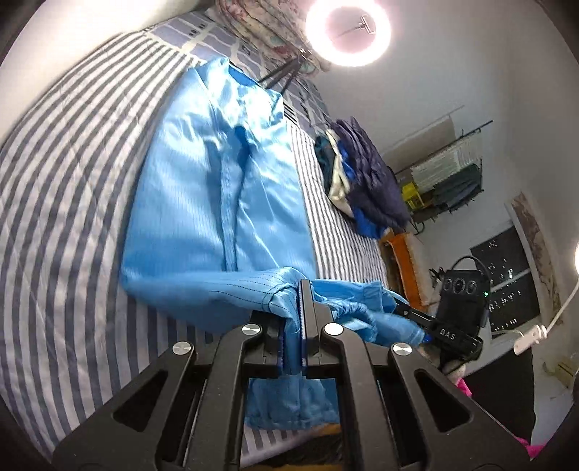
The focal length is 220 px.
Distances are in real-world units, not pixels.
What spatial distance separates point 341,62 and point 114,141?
66.7 cm

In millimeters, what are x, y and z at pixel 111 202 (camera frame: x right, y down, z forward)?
(-186, -28, 175)

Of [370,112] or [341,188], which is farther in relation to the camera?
[370,112]

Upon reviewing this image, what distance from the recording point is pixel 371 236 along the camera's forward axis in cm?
65.0

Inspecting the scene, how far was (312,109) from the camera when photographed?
0.97 metres

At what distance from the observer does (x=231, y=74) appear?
456 millimetres

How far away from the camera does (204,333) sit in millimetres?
202

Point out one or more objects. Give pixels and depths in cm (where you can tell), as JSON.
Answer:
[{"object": "large light-blue garment", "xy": [216, 188], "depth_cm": 28.8}, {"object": "ring light", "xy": [347, 32]}, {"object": "striped bedsheet", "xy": [72, 180]}]

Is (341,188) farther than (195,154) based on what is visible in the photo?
Yes

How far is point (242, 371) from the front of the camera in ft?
0.20

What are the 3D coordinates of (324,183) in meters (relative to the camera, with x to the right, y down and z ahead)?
(0.097, -0.128, 0.613)

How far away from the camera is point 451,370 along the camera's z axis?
0.474 ft

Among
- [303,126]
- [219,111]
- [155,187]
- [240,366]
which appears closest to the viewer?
[240,366]

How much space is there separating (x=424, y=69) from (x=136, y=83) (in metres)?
2.08

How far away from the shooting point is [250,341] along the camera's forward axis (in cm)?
7.3

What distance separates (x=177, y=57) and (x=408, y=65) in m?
1.82

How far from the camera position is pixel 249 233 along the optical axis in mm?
293

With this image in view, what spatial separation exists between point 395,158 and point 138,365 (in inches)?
106.75
